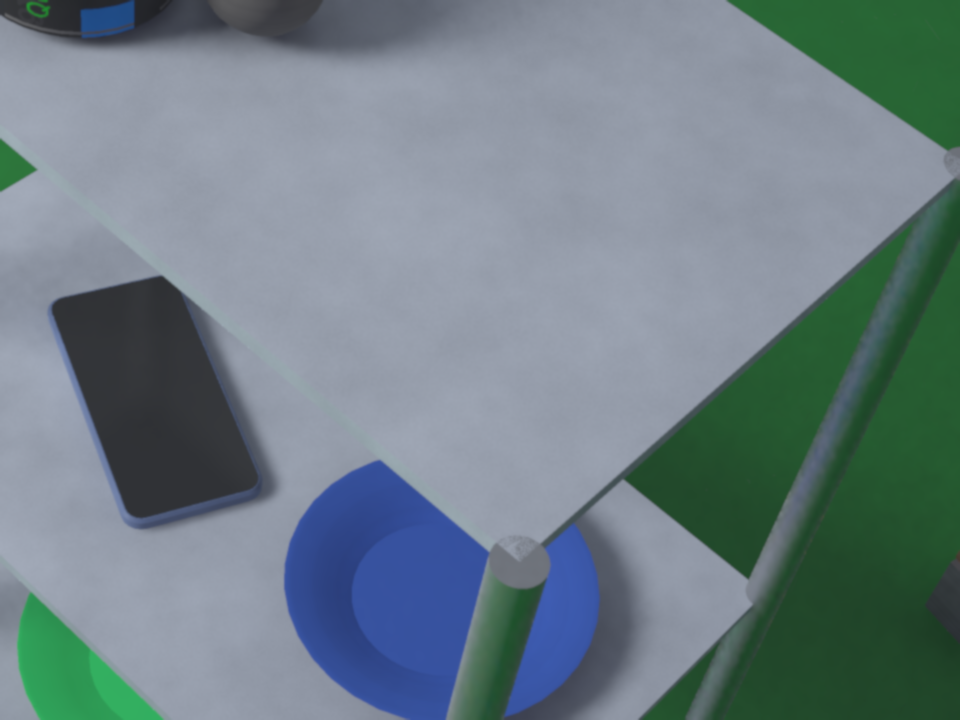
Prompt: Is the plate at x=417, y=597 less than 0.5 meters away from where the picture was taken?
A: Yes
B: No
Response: B

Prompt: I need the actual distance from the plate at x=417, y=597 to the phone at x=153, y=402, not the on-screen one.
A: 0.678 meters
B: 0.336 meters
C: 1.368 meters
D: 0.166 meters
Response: D

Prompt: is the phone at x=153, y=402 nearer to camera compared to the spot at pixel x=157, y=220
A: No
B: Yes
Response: A

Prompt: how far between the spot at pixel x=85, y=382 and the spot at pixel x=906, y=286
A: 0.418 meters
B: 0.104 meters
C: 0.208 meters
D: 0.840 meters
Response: A

